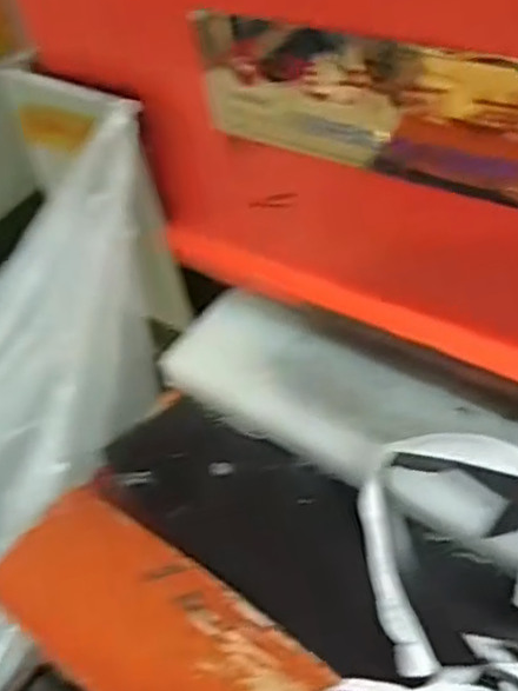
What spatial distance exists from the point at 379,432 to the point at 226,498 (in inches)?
5.50

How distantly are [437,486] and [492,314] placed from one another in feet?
0.534

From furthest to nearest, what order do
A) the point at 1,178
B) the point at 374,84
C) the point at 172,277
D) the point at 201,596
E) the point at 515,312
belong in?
1. the point at 1,178
2. the point at 172,277
3. the point at 515,312
4. the point at 201,596
5. the point at 374,84

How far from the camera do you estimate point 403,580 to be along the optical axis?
0.574m

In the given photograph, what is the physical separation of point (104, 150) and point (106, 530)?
0.314m

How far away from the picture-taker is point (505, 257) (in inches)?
23.93

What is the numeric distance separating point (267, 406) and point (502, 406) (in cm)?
19.7

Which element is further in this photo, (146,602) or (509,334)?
(509,334)

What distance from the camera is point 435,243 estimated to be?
0.635 m

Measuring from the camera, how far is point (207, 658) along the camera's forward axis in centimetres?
54.0

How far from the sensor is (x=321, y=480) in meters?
0.644

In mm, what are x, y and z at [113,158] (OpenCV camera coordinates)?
(-123, -158, 622)

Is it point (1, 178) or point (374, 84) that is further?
point (1, 178)

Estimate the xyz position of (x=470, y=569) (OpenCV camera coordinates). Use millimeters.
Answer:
(157, 166, 577)

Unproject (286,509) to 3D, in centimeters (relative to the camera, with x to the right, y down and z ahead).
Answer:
(2.2, 13.4, 62.8)

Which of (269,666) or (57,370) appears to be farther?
(57,370)

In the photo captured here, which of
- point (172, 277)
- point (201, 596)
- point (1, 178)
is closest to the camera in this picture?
point (201, 596)

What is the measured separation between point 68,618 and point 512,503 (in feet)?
1.123

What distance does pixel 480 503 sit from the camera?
568 mm

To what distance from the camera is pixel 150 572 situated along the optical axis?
58.5cm

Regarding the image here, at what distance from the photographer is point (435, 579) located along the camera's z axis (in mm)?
575

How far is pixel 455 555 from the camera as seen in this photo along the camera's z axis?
1.908 ft

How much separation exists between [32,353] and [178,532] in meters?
0.208
